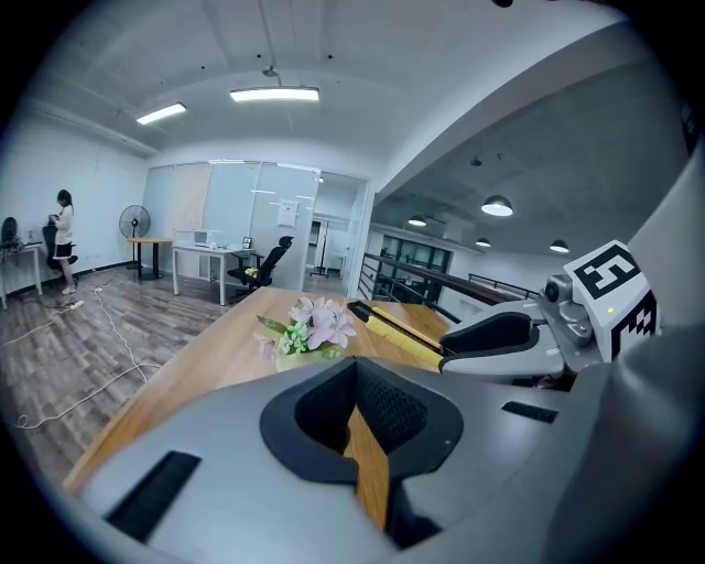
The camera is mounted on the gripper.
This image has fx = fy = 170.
I want the one farther from the camera, the knife seen at (x=401, y=331) or the surface at (x=389, y=349). Answer: the surface at (x=389, y=349)
farther from camera: the surface at (x=365, y=355) or the surface at (x=354, y=400)? Answer: the surface at (x=365, y=355)
what depth is the surface at (x=272, y=381) at
A rough figure will do. Answer: 7 cm
Which of these is closer to the viewer: the surface at (x=473, y=155) or the surface at (x=380, y=207)? Answer: the surface at (x=473, y=155)
Find the distance between the surface at (x=382, y=215) and the camera. A rough figure will do. Answer: 507 cm
Roughly how far is the surface at (x=473, y=155) from the surface at (x=382, y=215) in the actual scene? A rough figure will do. Answer: 312 cm
Report the point-to-point distance between the surface at (x=389, y=349) and the knife seen at (x=401, y=331). A rough figure will do. Answer: 42 cm
